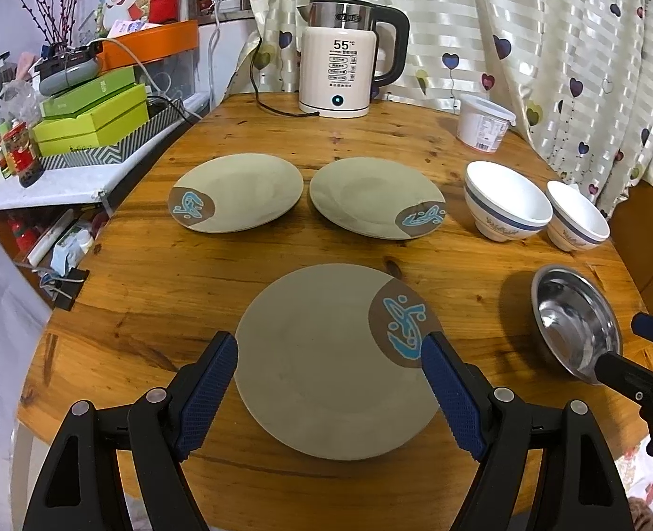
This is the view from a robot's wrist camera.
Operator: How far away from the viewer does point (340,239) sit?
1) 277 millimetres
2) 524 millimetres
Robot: 1
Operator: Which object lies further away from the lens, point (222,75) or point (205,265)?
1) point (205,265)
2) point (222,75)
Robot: 2
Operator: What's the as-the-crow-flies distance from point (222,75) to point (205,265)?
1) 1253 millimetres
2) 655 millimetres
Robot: 2
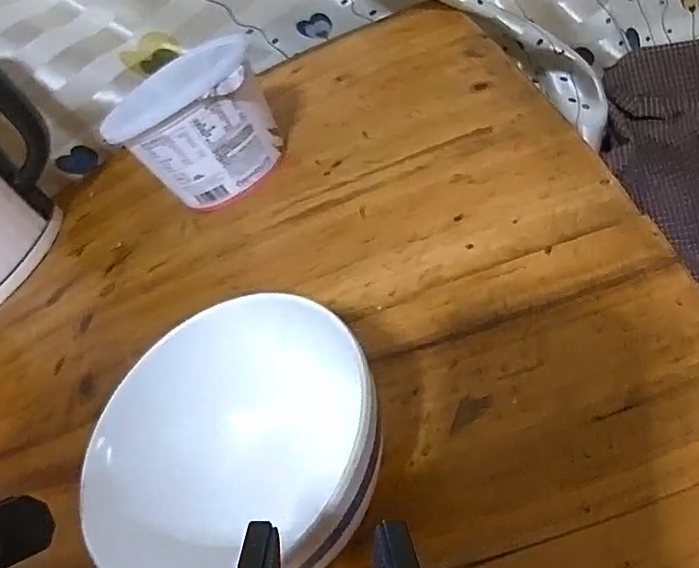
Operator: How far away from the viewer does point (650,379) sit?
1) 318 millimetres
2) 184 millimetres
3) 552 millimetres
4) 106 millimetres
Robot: 2
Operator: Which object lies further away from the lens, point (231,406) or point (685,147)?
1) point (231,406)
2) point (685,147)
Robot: 2
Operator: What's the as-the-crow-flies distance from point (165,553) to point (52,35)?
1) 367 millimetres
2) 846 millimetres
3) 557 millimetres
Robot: 3
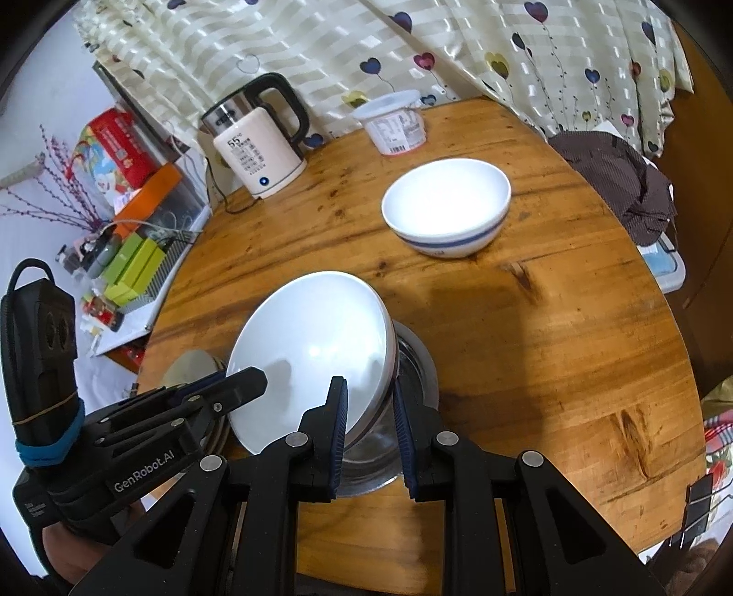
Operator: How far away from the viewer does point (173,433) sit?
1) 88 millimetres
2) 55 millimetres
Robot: 1
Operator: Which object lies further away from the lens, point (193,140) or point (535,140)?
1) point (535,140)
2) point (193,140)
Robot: 2
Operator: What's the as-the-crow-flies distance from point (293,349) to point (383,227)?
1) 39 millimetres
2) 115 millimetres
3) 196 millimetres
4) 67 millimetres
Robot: 3
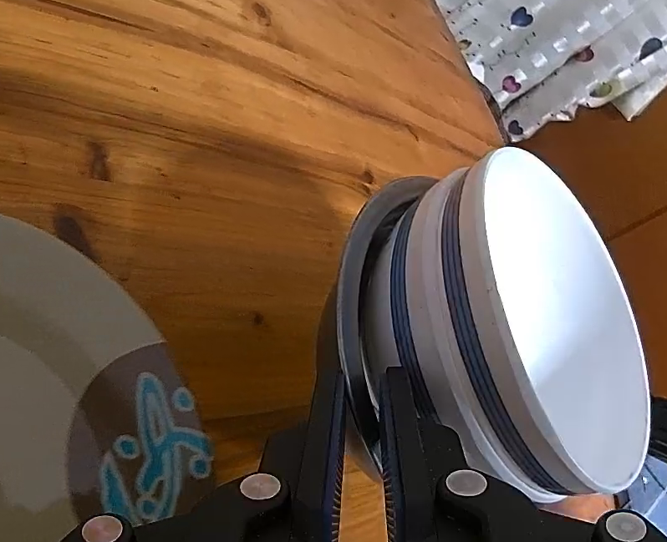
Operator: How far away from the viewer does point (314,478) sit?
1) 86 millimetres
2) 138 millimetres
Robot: 1
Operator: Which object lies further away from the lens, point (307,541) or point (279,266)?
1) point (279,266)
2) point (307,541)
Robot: 1
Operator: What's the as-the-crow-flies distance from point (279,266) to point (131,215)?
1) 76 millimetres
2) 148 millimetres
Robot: 1
